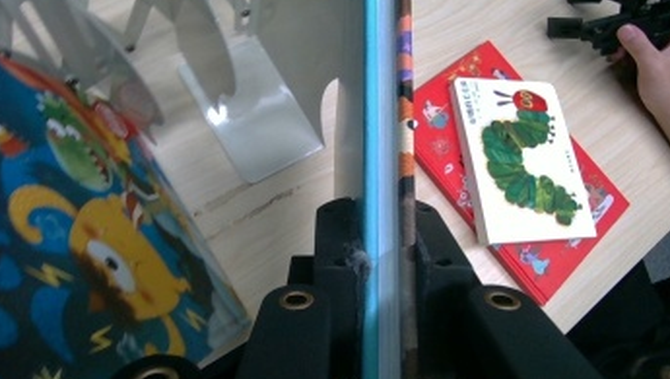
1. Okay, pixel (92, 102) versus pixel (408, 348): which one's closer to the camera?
pixel (408, 348)
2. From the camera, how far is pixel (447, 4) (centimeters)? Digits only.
51.0
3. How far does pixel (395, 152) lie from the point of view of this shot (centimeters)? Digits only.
8.7
